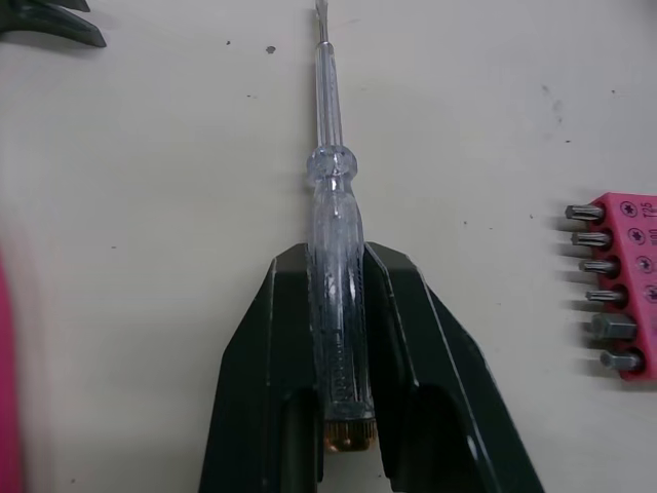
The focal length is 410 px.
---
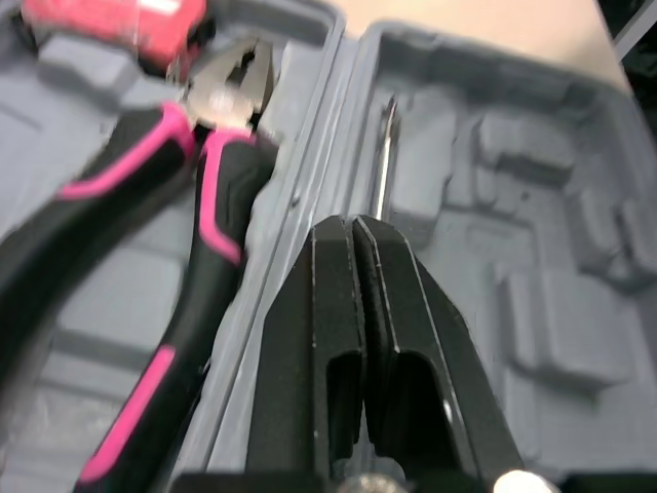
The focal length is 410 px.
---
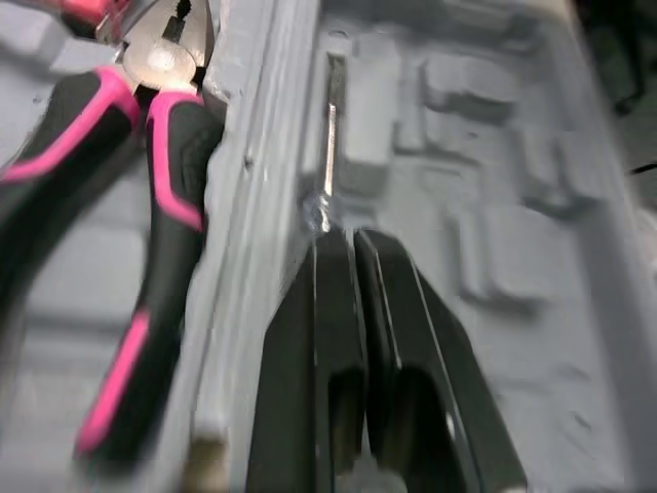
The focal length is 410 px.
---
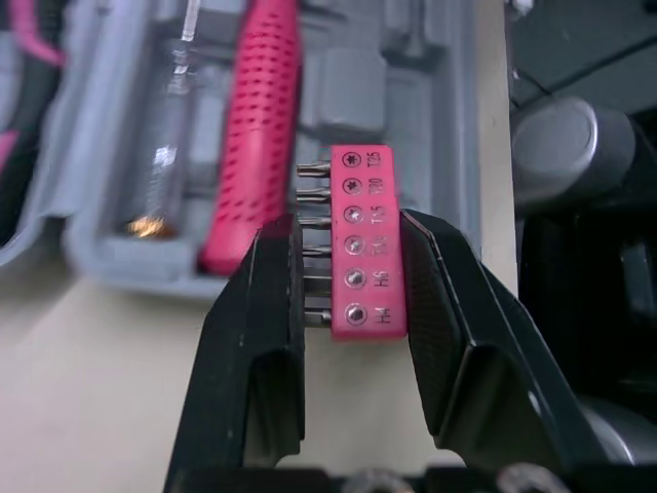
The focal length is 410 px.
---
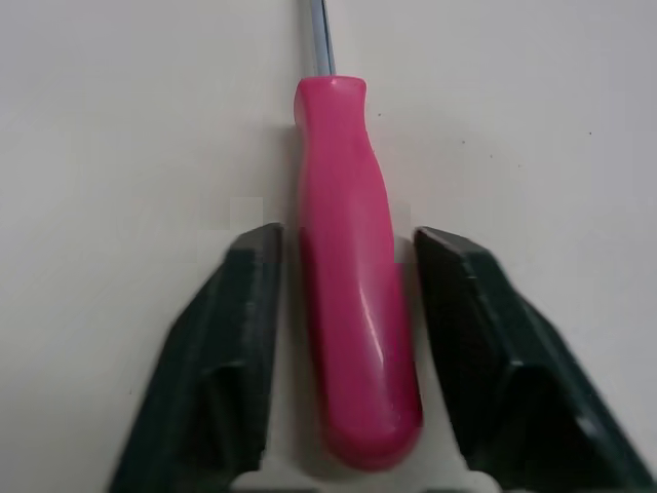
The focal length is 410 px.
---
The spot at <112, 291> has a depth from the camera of ninety-five millimetres.
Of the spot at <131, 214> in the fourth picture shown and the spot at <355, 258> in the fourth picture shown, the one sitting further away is the spot at <131, 214> in the fourth picture shown.
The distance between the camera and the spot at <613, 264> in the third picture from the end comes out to one hundred thirty-four millimetres.
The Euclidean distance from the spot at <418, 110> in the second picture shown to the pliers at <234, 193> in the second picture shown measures seventy-nine millimetres.
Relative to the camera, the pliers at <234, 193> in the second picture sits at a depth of one hundred twelve millimetres.
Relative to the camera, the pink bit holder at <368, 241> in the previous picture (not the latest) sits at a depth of ninety millimetres.
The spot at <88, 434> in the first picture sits ninety millimetres from the camera.
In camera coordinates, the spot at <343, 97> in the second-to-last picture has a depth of one hundred fifty millimetres.
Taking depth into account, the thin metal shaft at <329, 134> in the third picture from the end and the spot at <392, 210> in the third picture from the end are thirty-three millimetres apart.
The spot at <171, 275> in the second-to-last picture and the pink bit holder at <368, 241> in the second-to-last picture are sixty-four millimetres apart.
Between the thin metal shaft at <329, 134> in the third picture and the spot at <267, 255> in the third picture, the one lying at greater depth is the thin metal shaft at <329, 134> in the third picture.
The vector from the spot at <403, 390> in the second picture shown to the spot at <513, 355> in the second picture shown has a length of sixty-three millimetres.
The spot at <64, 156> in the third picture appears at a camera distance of one hundred five millimetres.
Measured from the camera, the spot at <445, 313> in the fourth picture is sixty-three millimetres away.
